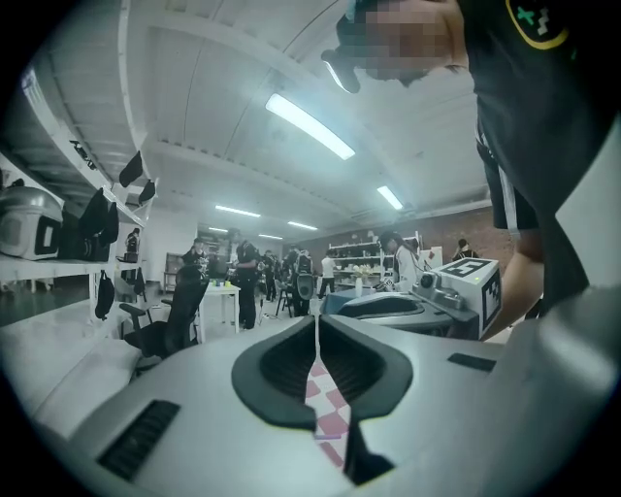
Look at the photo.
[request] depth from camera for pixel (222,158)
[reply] 82.1 in
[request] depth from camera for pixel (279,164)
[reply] 93.9 in
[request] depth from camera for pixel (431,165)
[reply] 78.6 in
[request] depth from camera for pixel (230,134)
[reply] 63.6 in
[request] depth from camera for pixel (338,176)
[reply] 105.6 in
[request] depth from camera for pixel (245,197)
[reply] 137.3 in
